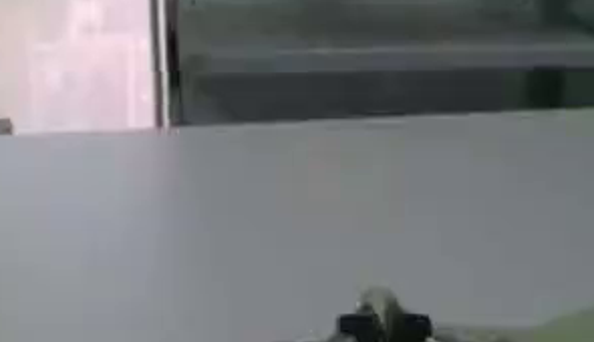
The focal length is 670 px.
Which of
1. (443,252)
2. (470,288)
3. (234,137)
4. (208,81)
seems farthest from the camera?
(208,81)

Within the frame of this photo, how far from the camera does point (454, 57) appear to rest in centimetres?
118.5

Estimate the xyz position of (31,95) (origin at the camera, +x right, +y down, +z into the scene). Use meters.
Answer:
(-0.625, -0.179, 1.613)

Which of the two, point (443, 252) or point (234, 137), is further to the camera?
point (234, 137)

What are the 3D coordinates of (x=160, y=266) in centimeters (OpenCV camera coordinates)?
(-7.4, 5.2, 36.8)

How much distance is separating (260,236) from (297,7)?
1.126 m

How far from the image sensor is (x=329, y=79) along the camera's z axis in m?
1.518

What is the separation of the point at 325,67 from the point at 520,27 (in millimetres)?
508

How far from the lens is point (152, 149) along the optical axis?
20.74 inches

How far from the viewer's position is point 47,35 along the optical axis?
1.564 meters

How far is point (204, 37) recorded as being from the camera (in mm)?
1195

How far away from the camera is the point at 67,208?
0.431 meters

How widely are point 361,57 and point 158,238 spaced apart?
813 mm

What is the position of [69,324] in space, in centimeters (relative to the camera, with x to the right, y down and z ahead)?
(-10.6, 7.2, 31.9)

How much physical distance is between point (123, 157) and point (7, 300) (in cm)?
19.1

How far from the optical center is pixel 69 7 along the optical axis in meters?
1.546

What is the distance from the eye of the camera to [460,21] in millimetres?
1408

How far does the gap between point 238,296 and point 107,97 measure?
4.541 ft

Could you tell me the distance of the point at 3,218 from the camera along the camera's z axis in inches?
16.44

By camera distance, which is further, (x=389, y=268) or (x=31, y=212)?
(x=31, y=212)

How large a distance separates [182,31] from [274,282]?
95.6 cm

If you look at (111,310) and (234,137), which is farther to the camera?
(234,137)

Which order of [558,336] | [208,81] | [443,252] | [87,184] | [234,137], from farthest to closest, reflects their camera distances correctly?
[208,81], [234,137], [87,184], [443,252], [558,336]
